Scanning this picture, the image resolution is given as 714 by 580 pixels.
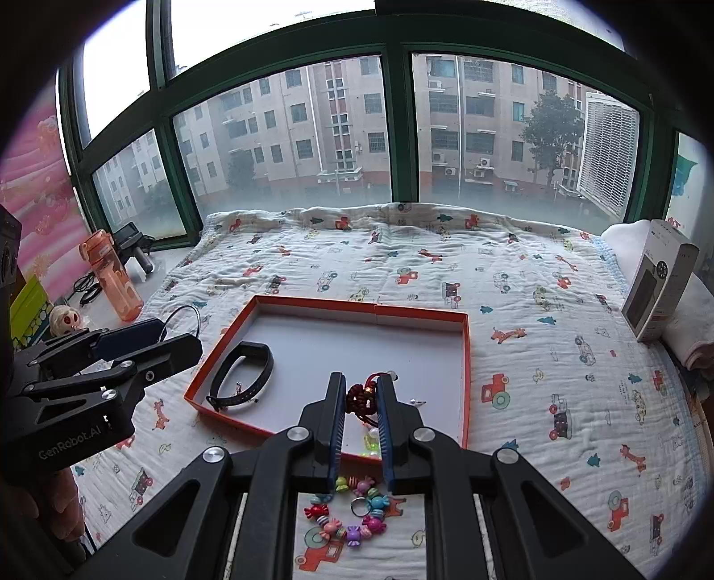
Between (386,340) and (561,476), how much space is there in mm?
265

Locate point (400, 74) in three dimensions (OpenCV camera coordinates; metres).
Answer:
(0.079, -0.438, 0.369)

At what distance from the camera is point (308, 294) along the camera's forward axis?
0.435 m

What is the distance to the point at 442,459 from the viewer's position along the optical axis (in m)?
0.066

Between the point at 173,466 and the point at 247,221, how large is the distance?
571 mm

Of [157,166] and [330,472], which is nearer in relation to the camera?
[330,472]

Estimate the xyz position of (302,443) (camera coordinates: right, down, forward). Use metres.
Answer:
(-0.017, 0.040, 0.073)

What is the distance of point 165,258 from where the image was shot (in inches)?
27.55

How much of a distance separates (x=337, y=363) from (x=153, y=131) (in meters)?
0.825

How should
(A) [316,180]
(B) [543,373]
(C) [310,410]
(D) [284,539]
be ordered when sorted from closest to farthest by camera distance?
(D) [284,539] → (C) [310,410] → (B) [543,373] → (A) [316,180]

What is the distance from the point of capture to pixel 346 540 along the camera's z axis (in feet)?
0.558

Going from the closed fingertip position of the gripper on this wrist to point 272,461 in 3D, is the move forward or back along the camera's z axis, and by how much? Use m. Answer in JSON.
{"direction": "back", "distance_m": 0.065}

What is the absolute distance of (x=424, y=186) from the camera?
1.779ft

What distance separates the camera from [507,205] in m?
0.525

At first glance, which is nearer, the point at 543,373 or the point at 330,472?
the point at 330,472

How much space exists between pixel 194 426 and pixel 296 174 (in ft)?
1.845

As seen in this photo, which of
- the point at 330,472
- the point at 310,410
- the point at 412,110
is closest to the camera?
the point at 330,472

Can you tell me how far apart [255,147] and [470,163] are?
19.50 inches

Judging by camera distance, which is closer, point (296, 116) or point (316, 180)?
point (296, 116)

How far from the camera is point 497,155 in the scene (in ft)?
1.503

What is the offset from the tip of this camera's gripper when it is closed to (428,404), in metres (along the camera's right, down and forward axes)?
(0.072, 0.063, 0.139)

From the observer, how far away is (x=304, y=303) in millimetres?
382

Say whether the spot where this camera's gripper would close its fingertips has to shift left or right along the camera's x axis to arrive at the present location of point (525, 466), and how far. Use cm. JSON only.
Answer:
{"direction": "right", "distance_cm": 4.6}

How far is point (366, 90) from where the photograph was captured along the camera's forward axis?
426 mm

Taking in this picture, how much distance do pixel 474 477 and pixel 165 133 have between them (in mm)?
890

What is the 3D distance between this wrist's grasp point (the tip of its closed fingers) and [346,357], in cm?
20.2

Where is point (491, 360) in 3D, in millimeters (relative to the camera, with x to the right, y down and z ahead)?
(160, 62, 299)
